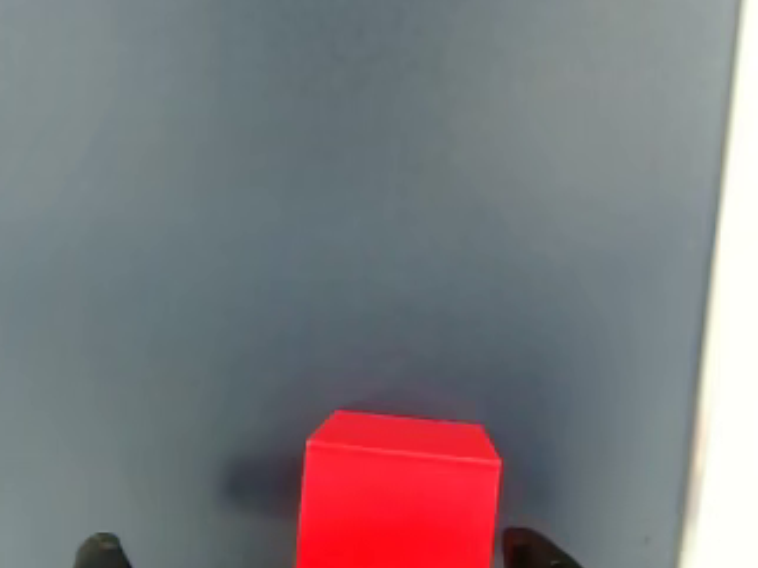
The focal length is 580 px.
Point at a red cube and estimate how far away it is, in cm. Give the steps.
Location: (401, 491)
Opposite edges: (299, 517), (493, 538)
Size in the image = √((493 − 299)² + (538 − 517)²) = 195 px
Physical size ≈ 4.3 cm
Depth = focal length × physical size / size in the image = 580 × 4.3 / 195 = 12.8 cm
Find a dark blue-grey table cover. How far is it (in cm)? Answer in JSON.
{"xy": [118, 137], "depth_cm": 17.3}
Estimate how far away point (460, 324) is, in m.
0.174
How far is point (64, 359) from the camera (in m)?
0.174
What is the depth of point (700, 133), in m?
0.172
